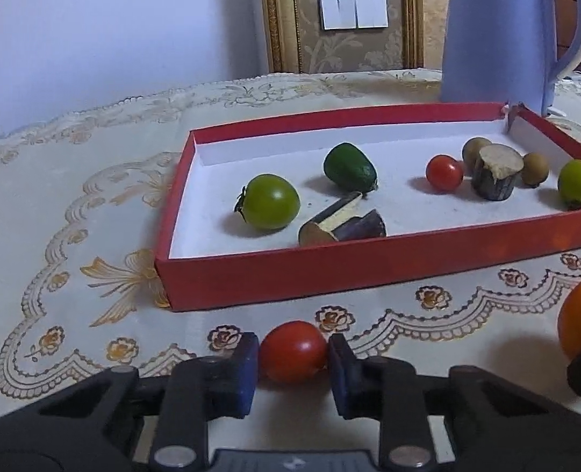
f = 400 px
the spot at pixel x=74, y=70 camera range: 78.1 centimetres
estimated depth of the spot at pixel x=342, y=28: 84.6 centimetres
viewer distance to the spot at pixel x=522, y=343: 16.2 centimetres
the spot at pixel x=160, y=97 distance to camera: 58.8 centimetres
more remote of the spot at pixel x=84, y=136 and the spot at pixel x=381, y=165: the spot at pixel x=84, y=136
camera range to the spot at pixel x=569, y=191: 24.0 centimetres
